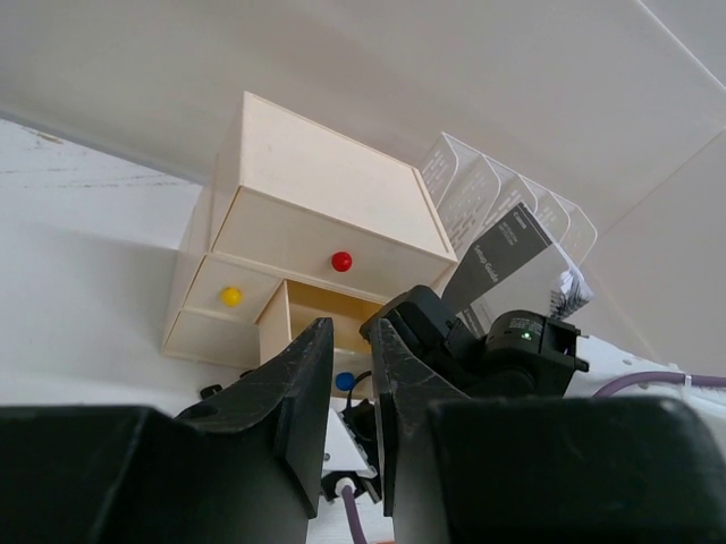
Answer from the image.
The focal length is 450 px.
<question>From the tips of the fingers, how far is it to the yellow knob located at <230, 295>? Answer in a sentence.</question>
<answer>Right now, the yellow knob located at <230, 295> is 29.4 centimetres from the gripper tips.</answer>
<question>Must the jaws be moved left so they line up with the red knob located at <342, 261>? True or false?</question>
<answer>true</answer>
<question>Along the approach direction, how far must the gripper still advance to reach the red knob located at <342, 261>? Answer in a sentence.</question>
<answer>Counting only the direction the gripper points, the red knob located at <342, 261> is ahead of the jaw tips by 18.8 centimetres.</answer>
